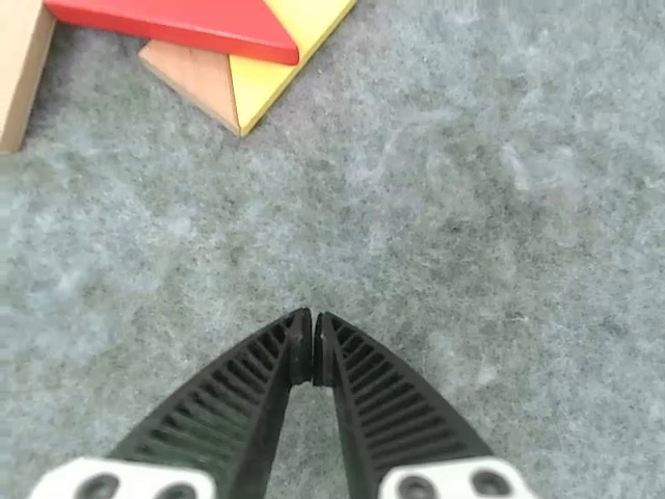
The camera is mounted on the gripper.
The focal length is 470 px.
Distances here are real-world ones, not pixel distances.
How far is it from the spot at (488,164) over to the spot at (413,33)?
5.0 centimeters

How far is it from the spot at (221,462) over to the spot at (59,309)?
7.6 centimeters

How far is it from the spot at (254,351) over to the spot at (626,72)?
16.1 centimeters

Determine the additional camera distance of the spot at (413,33) over the spot at (221,462).
7.8 centimeters

Tell me how far into the scene the spot at (59,309) sits, measured from the camera.
12.9 centimeters

For the spot at (143,472) and the spot at (488,164), which is farther from the camera?
the spot at (488,164)

